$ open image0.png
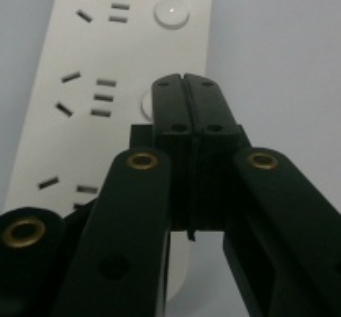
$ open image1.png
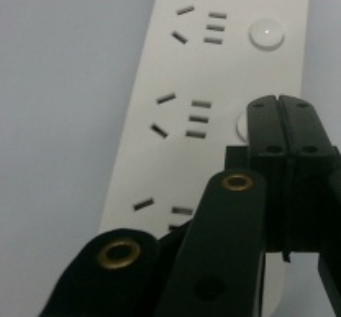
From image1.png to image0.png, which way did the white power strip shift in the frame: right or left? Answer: left
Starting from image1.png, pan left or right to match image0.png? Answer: right
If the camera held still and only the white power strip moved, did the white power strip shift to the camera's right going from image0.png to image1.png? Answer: yes
